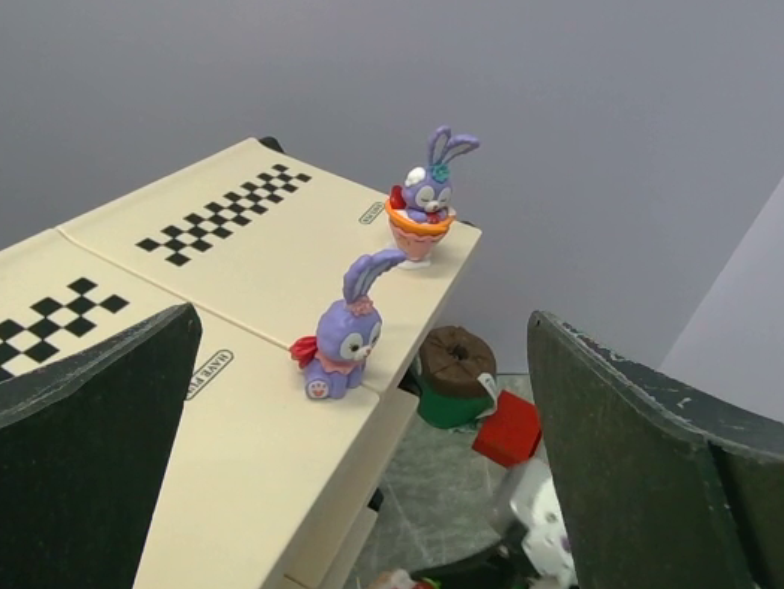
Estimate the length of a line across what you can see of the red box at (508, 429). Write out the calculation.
Physical size ≈ 8.0 cm
Edge pixels: (489, 419), (537, 446)
Size in the image = sqrt((537 - 489)^2 + (446 - 419)^2) = 55 px
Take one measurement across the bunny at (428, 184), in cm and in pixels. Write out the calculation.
Physical size ≈ 6.4 cm
Edge pixels: (413, 218), (451, 134)
Size in the image = sqrt((451 - 413)^2 + (218 - 134)^2) = 92 px
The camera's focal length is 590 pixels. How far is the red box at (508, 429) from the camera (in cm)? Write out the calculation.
Distance from the camera = focal length * physical size / size in the image = 590 * 8.0 / 55 = 85.8 cm
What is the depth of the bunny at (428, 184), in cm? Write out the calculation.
Distance from the camera = focal length * physical size / size in the image = 590 * 6.4 / 92 = 41.0 cm
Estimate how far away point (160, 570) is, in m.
0.221
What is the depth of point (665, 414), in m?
0.081
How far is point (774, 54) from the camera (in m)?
0.777
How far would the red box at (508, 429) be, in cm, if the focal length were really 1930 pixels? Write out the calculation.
Distance from the camera = focal length * physical size / size in the image = 1930 * 8.0 / 55 = 280.7 cm
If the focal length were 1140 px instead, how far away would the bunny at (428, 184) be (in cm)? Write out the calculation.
Distance from the camera = focal length * physical size / size in the image = 1140 * 6.4 / 92 = 79.3 cm
